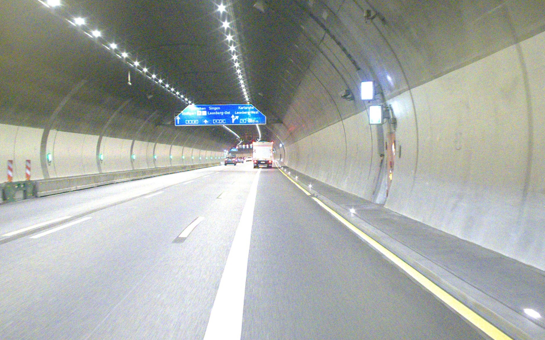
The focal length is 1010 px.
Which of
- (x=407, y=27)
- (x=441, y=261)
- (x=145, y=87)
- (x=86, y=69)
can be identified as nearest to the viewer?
(x=441, y=261)

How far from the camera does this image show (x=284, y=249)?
54.0ft

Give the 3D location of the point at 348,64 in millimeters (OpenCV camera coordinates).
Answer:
(2581, -3594, 34265)

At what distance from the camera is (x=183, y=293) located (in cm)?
1118

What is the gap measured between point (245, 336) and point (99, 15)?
125ft

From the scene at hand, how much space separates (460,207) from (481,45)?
3.50m

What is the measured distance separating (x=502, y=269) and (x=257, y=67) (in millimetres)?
56081

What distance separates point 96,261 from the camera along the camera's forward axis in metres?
14.3

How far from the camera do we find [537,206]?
44.6ft

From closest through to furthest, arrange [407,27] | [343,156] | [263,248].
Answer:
[263,248] < [407,27] < [343,156]

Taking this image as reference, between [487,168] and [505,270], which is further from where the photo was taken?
[487,168]

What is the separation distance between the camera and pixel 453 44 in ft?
60.5

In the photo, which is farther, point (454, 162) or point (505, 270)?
point (454, 162)

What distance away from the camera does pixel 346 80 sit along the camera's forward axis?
3807cm

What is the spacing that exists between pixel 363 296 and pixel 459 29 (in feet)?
25.0

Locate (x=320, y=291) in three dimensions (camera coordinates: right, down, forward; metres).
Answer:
(0.55, 1.37, 11.41)

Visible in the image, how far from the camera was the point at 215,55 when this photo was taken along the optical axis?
2676 inches

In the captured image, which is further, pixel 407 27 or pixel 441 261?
pixel 407 27

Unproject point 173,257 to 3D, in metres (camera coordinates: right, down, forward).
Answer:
(-1.47, 1.30, 15.04)

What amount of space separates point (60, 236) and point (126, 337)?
1045 cm

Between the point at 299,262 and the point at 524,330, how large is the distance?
20.0 feet

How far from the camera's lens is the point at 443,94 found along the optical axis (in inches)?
823

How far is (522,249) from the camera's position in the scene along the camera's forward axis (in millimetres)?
13770
